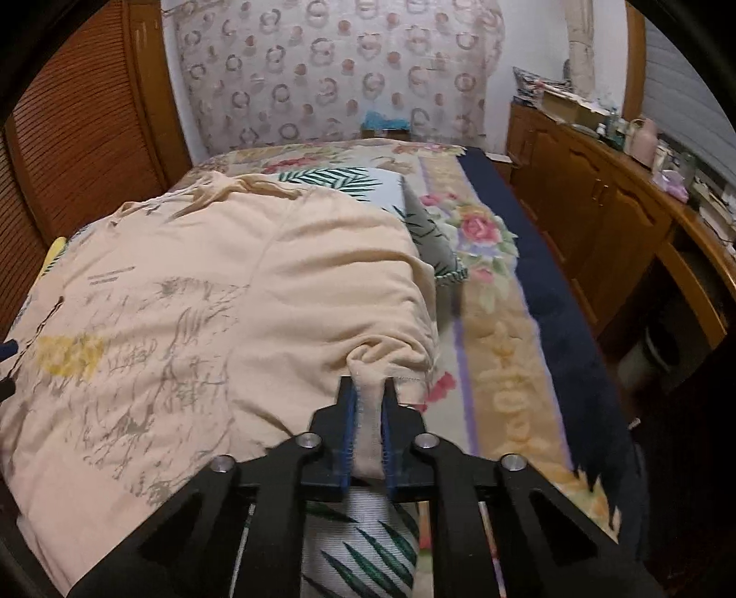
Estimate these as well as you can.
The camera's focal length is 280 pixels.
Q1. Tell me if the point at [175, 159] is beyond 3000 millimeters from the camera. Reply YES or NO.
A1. NO

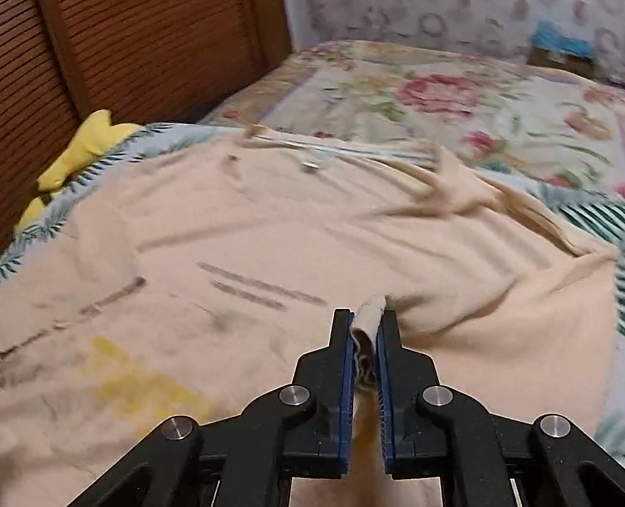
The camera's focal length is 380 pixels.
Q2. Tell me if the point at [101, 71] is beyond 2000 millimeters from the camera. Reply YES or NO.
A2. NO

